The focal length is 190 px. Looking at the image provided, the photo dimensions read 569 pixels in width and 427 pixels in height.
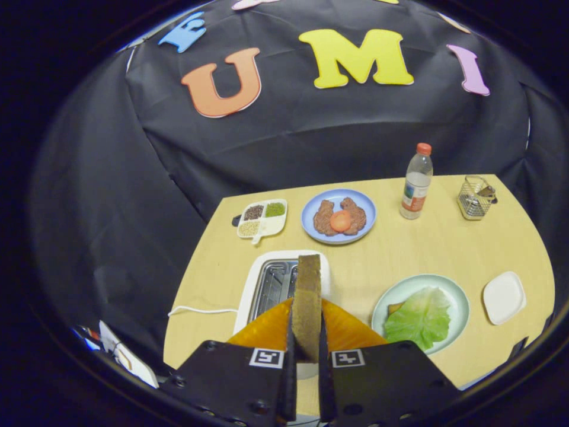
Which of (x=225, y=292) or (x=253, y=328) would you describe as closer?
(x=253, y=328)

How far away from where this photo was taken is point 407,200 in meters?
0.412

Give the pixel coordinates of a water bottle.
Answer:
(416, 184)

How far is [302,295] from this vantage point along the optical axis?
115mm

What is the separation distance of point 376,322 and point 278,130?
730mm

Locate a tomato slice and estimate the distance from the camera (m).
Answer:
(339, 220), 0.488 m

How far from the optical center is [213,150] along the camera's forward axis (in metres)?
0.718

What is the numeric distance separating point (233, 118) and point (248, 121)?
6.2cm

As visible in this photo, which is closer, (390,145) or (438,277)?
(438,277)

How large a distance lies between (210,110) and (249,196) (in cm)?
43.7

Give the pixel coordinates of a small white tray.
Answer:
[504, 298]

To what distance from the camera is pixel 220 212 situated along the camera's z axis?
0.726 meters

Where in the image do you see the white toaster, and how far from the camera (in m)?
(258, 290), 0.247 m

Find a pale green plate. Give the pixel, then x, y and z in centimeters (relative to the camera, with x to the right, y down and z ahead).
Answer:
(460, 296), at (34.2, 19.4, 21.6)

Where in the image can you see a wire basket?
(476,197)

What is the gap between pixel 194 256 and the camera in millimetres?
558

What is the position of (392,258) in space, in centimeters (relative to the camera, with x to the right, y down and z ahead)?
(24.6, 12.0, 38.0)

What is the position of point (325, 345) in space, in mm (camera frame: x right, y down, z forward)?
(17, 74, 70)

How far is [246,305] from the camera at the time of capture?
22.8cm

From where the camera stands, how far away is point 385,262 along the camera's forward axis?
0.379 meters

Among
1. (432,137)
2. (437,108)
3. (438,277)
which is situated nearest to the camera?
(438,277)

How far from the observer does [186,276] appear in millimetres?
496

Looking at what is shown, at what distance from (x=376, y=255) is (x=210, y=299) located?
436 mm
